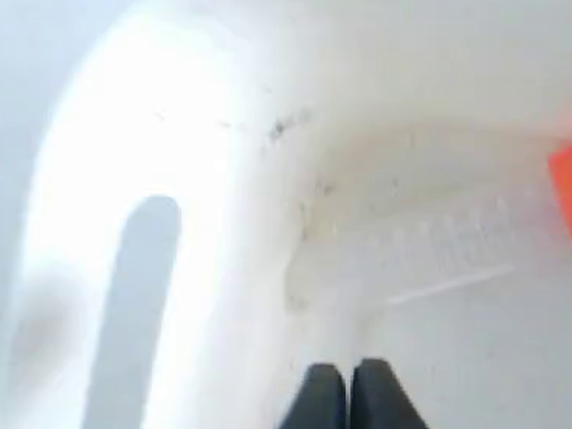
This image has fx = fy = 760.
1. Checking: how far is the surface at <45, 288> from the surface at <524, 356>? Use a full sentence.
A straight line from the surface at <45, 288> to the surface at <524, 356> would be 0.166 m long.
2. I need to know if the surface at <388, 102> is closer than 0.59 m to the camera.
yes
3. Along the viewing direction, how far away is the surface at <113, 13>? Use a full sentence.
The range from the camera to the surface at <113, 13> is 0.336 m.
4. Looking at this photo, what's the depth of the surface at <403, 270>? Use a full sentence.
The surface at <403, 270> lies at roughly 0.278 m from the camera.
